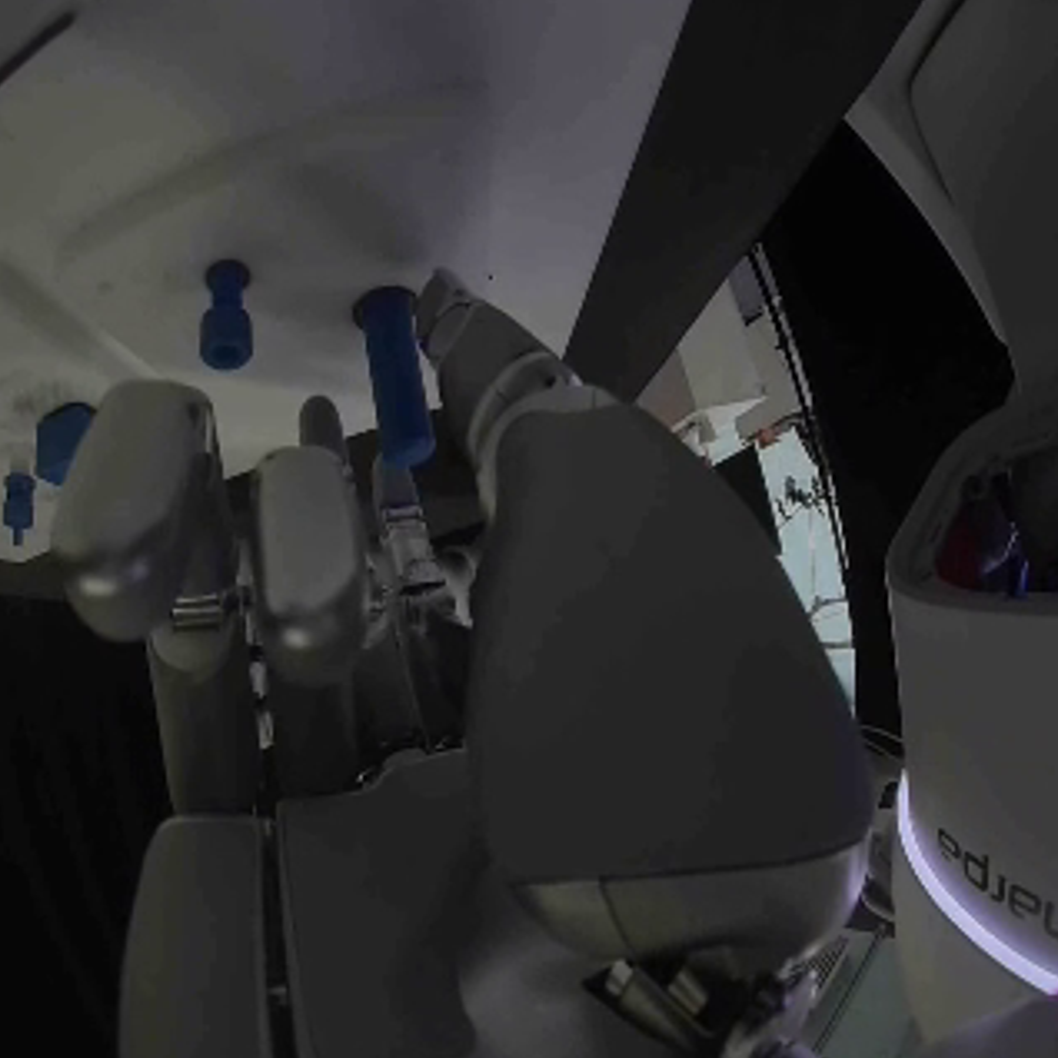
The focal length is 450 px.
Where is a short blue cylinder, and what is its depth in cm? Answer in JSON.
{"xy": [384, 317], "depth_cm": 12.8}
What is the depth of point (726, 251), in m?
0.195
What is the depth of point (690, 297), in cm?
23.1
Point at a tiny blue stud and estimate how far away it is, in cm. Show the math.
Position in the image: (224, 331)
Edge pixels: (226, 261), (226, 370)
Apparent span = 370 - 261 = 109 px
True span: about 2.3 cm
Distance from the camera = focal length * true span / apparent span = 450 * 2.3 / 109 = 9.5 cm
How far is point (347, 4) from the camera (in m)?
0.061
